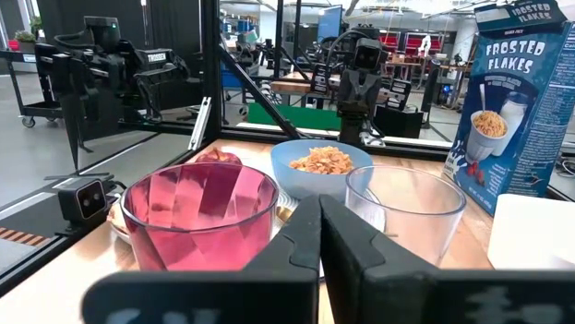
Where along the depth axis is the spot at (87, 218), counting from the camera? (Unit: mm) Roughly 391 millimetres.
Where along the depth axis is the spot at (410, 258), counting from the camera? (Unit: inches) Roughly 2.4 inches from the viewpoint.
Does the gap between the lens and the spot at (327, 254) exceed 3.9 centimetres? Yes.
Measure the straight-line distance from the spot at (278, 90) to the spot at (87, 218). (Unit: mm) Roughly 1824 millimetres.
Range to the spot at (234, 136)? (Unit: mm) Its depth is about 801 millimetres.
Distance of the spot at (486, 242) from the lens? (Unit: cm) Depth: 42.1 centimetres.
